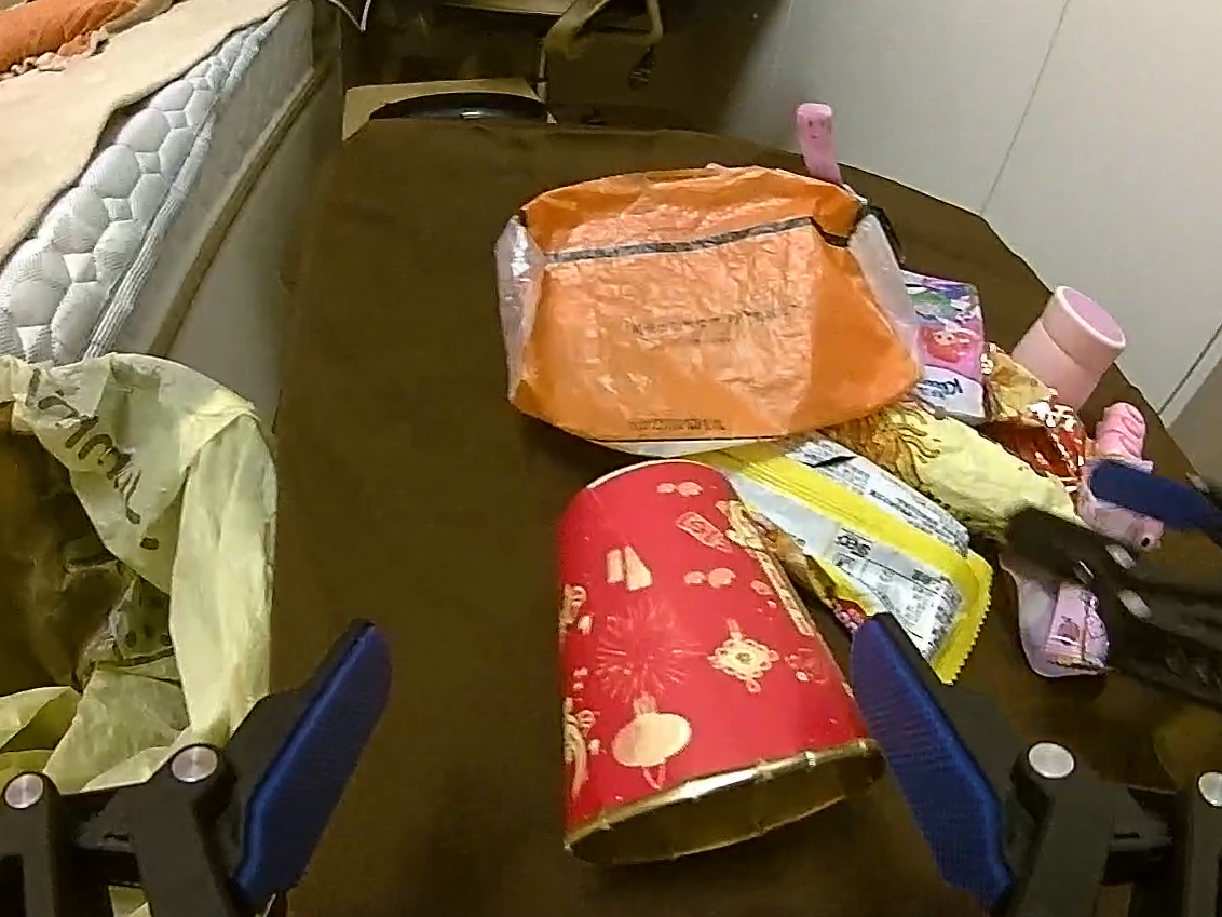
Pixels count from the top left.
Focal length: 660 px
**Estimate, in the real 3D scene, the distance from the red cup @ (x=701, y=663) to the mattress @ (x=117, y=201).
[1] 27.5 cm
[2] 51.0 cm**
2

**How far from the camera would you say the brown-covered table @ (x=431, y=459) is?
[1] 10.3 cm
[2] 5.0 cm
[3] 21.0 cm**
3

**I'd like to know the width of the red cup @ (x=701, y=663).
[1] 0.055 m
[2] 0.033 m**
1

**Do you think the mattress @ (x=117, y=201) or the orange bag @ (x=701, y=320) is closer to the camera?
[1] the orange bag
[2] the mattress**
1

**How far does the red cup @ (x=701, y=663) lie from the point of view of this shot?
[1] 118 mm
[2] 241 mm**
1

